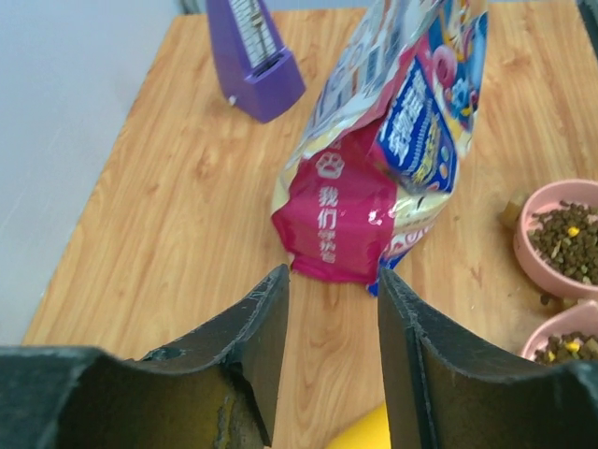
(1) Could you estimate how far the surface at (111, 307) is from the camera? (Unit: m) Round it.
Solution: 0.48 m
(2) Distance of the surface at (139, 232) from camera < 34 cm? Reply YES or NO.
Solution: NO
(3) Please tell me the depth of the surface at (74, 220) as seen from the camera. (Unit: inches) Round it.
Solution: 22 in
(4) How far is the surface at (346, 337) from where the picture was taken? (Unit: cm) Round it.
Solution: 42 cm
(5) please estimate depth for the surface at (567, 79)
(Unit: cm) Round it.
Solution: 54 cm
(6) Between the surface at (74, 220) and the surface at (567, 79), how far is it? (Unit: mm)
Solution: 707 mm
